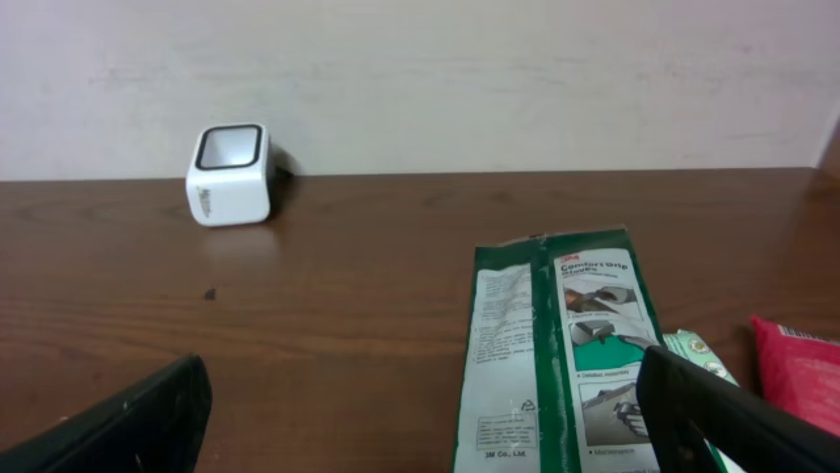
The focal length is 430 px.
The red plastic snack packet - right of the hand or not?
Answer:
Yes.
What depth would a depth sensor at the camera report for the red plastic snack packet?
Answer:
10.5 inches.
